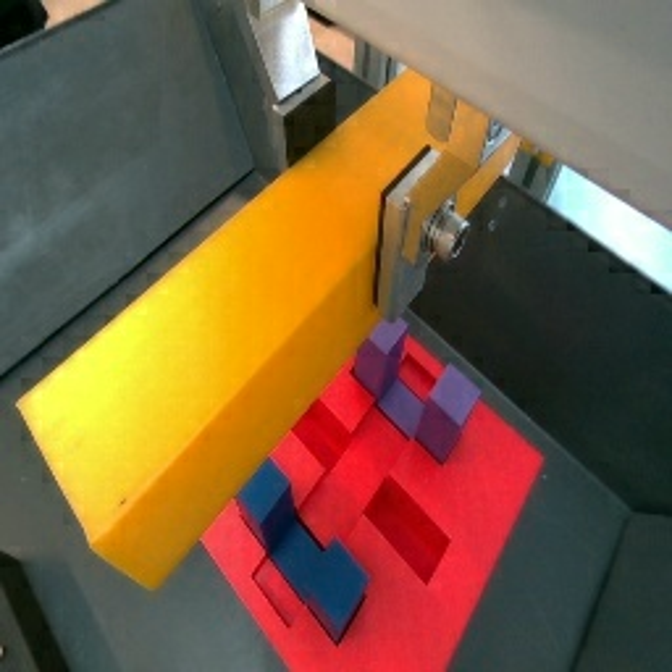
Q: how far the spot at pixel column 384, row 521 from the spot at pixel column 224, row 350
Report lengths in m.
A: Approx. 0.306 m
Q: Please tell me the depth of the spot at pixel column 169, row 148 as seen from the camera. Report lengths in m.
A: Approx. 0.517 m
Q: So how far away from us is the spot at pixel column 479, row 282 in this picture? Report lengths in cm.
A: Approx. 40.4 cm
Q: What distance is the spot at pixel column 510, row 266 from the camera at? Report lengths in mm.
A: Approx. 374 mm
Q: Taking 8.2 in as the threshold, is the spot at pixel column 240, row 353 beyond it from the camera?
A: No
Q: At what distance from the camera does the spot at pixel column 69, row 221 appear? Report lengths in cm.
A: Approx. 46.2 cm
